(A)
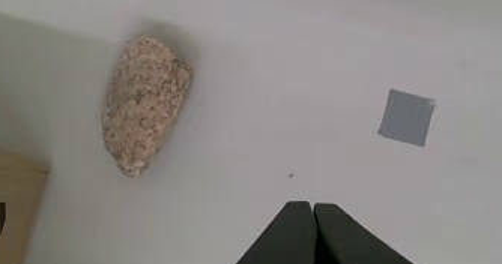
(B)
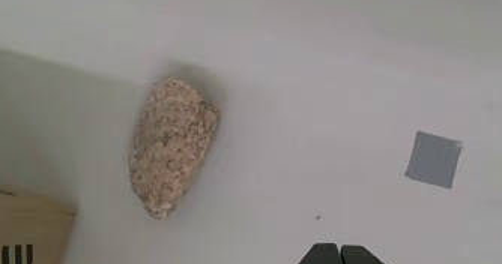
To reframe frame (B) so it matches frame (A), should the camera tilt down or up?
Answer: down
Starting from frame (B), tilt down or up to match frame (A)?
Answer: down
